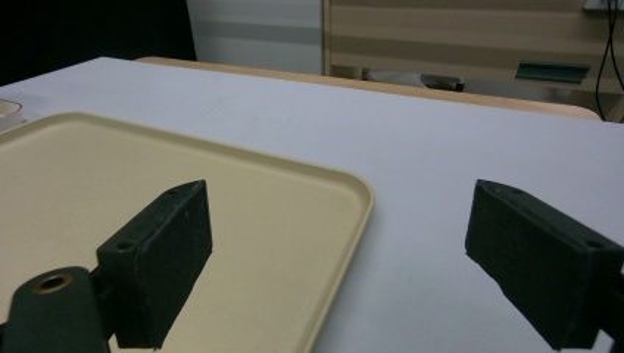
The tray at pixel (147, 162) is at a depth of 29.2 centimetres.
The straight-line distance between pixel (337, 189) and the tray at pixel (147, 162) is 17.6 centimetres.
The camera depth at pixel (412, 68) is 139.1 centimetres.
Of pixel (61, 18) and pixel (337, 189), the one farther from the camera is pixel (61, 18).
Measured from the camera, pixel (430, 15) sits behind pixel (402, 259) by 104.7 centimetres.
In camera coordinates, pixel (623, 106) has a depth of 114.6 centimetres.
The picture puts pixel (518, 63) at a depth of 121.5 centimetres.
